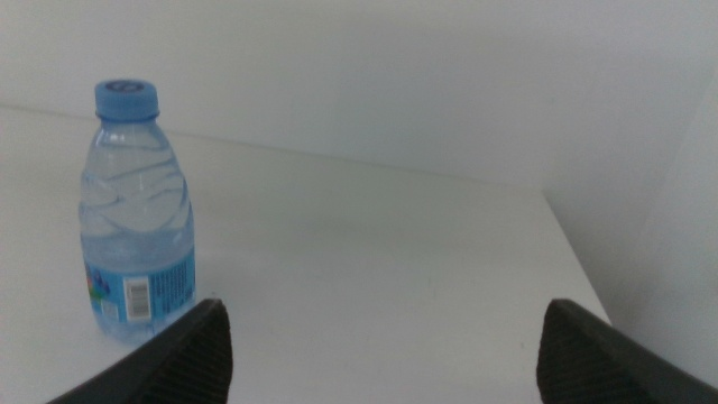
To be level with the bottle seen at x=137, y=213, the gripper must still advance 17.1 cm.
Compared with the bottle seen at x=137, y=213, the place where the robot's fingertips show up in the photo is lower.
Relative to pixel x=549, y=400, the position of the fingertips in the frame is higher.
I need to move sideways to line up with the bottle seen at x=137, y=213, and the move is 13.4 cm left.
